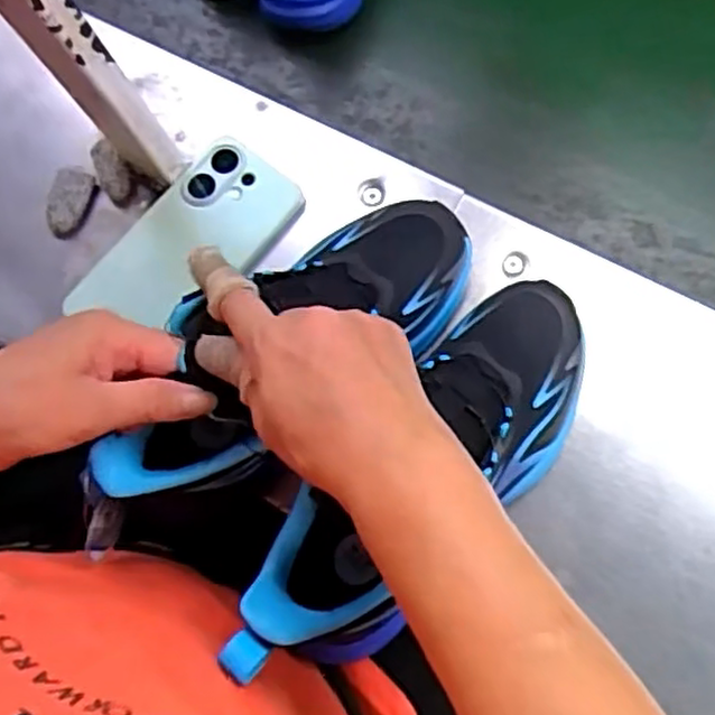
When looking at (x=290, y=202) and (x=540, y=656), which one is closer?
(x=540, y=656)

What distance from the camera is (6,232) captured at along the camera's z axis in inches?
22.10

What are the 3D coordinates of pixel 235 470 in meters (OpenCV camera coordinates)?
(-0.063, 0.058, 0.431)

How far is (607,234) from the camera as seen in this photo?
52.4 cm

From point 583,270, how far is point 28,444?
0.339 m

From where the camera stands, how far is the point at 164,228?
0.539m

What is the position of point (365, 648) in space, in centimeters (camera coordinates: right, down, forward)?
(0.7, 15.4, 43.5)

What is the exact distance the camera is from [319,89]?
0.590m

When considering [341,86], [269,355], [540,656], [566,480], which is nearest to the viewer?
[540,656]

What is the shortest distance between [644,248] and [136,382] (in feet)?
1.128

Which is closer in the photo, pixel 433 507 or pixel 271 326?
pixel 433 507

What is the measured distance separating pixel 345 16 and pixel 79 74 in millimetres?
248

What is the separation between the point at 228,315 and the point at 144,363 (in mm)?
46

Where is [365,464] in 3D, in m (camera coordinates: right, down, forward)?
(0.004, 0.040, 0.307)

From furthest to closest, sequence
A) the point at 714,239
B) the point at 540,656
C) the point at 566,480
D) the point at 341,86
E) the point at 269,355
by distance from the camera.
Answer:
the point at 341,86 → the point at 714,239 → the point at 566,480 → the point at 269,355 → the point at 540,656

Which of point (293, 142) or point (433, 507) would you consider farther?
point (293, 142)

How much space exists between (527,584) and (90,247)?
15.64 inches

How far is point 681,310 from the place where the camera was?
0.479 metres

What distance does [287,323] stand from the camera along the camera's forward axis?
0.356m

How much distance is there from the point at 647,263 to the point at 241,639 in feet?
1.138

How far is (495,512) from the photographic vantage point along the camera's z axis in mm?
300

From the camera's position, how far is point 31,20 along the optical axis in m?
0.381

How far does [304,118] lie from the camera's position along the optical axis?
563 millimetres
